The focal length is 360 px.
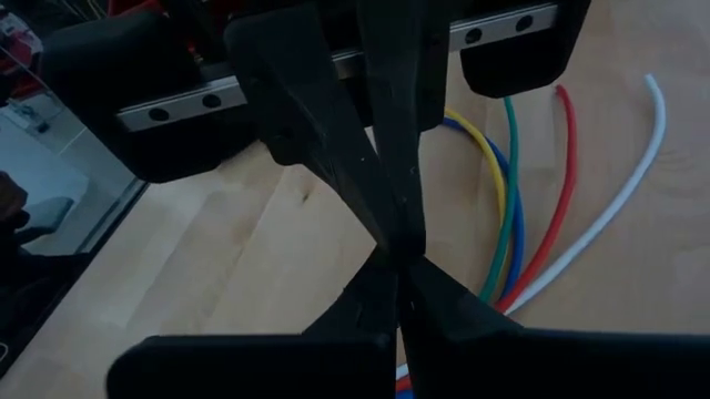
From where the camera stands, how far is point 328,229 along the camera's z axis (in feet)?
0.853

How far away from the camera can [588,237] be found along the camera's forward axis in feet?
0.571

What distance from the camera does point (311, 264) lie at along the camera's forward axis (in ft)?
0.809

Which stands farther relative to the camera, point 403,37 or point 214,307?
point 214,307

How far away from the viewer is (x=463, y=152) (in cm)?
24.9

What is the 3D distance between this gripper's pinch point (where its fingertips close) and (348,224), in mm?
146

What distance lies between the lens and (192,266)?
301 millimetres

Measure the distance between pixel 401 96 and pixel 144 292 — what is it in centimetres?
30.0

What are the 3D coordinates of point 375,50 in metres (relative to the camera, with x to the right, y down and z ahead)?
(0.005, -0.046, 0.109)

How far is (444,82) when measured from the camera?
0.128 m

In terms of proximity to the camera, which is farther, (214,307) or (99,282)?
(99,282)

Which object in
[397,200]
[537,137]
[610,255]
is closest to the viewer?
[397,200]

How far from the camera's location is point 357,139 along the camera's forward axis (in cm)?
11.0

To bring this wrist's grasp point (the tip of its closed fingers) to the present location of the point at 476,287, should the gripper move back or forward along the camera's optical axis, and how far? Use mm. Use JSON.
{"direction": "forward", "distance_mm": 78}

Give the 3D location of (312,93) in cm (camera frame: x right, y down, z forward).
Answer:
(-1.4, -3.3, 11.0)

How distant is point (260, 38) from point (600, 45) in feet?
0.855

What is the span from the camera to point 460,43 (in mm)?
126

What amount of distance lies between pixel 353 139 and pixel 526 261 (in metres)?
0.125

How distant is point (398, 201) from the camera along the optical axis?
0.105 meters

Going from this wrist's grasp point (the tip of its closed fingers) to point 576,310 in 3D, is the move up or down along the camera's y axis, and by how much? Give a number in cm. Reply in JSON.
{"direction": "down", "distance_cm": 3.1}

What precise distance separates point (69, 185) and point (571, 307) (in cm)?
271.1

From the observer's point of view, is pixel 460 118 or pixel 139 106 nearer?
pixel 139 106

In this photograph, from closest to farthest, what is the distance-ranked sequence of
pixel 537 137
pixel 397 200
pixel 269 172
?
1. pixel 397 200
2. pixel 537 137
3. pixel 269 172

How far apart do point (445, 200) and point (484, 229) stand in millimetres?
34

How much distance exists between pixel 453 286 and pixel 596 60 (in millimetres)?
254

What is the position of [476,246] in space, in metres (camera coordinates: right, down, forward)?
(0.066, 0.026, 0.201)

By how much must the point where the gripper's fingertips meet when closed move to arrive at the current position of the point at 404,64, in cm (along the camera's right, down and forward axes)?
(0.3, -6.0, 0.0)
